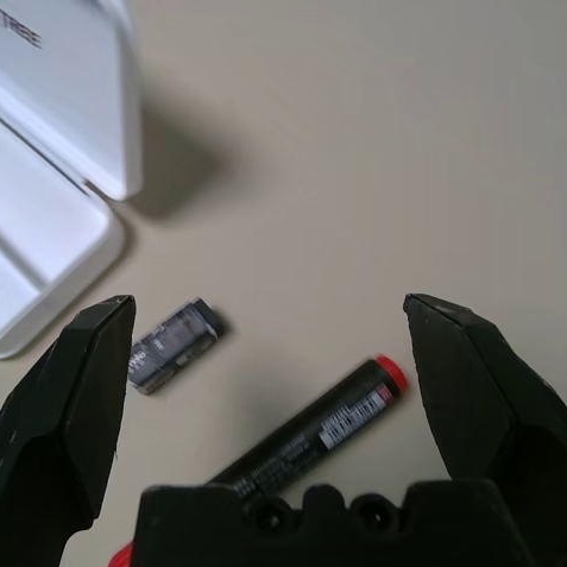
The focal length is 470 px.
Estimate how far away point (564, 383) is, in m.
0.174
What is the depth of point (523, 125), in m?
0.221
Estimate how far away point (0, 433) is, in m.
0.075
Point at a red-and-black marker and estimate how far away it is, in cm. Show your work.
Position in the image: (375, 386)
Edges: (296, 415), (326, 455)
Size in pixels = sqrt((326 - 296)^2 + (455 - 415)^2) = 50 px
Actual size: about 1.8 cm
Depth = focal length * actual size / size in pixels = 470 * 1.8 / 50 = 16.9 cm
